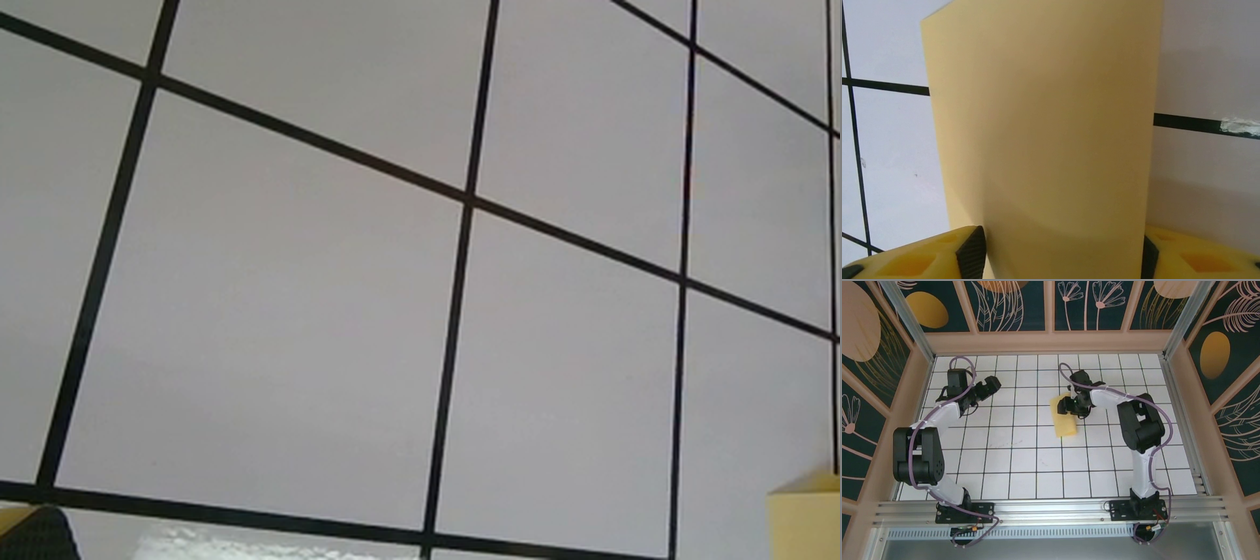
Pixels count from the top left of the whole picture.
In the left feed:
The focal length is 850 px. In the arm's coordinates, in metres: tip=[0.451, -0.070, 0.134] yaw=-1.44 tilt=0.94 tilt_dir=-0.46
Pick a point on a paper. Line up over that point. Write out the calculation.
Paper: pixel (834, 524)
Going straight down, the gripper lands at: (133, 512)
Gap right in the picture ~ 0.268 m
Gap up in the picture ~ -0.011 m
Picture right, in the arm's axes = (cos(yaw), sin(yaw)) = (cos(-1.44), sin(-1.44)) = (0.130, -0.991)
Picture up, in the arm's axes = (-sin(yaw), cos(yaw)) = (0.991, 0.130)
Move = gap right * picture right + gap up * picture up = 0.268 * (0.130, -0.991) + (-0.011) * (0.991, 0.130) = (0.024, -0.267) m
New position = tip + move = (0.451, -0.070) + (0.024, -0.267) = (0.475, -0.337) m
Length of the move = sqrt(0.024**2 + (-0.267)**2) = 0.268 m
Already lined up (within 0.02 m)? 0.268 >= 0.02, so no
